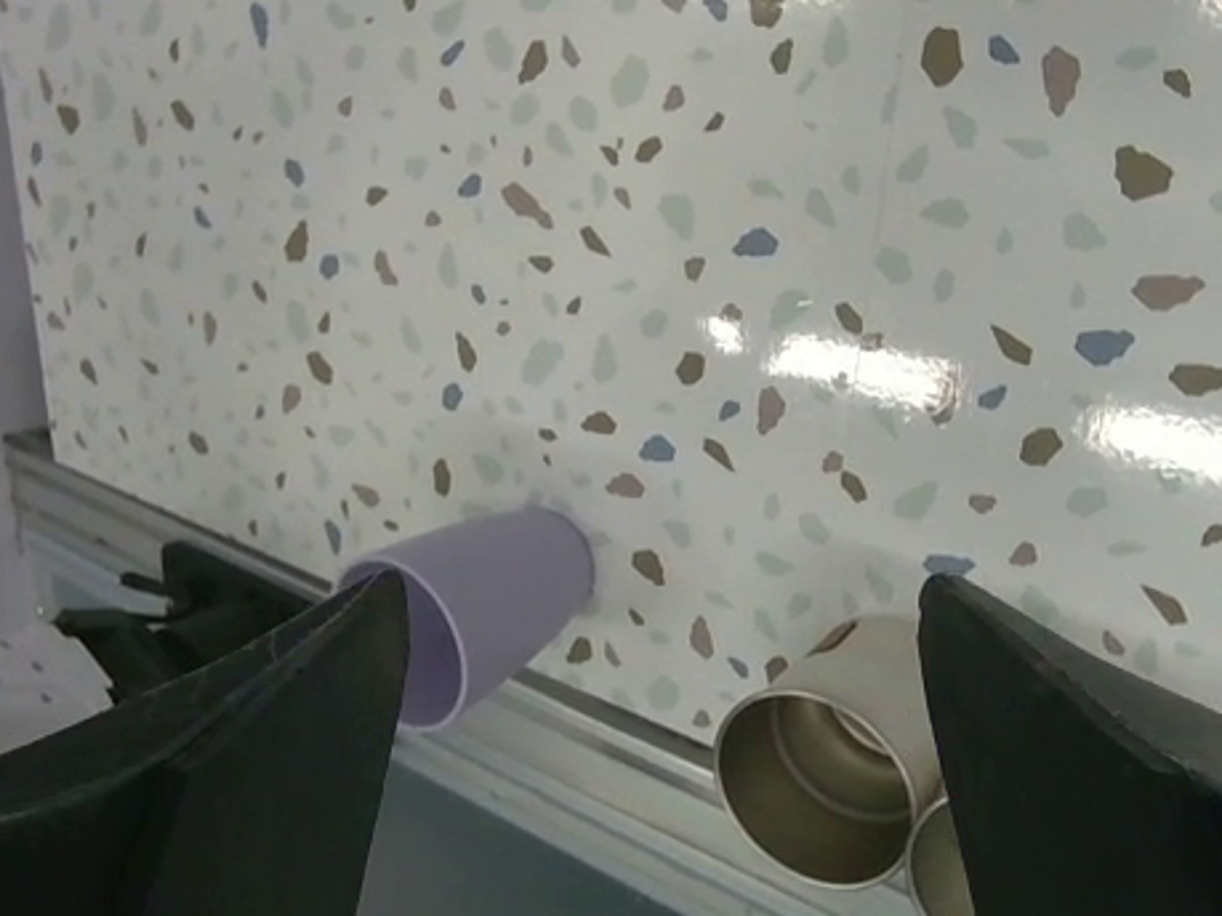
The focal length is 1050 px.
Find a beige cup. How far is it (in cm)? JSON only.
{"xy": [823, 757], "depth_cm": 43.1}
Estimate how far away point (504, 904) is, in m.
0.602
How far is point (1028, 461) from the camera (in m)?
0.379
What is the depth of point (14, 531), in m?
0.797
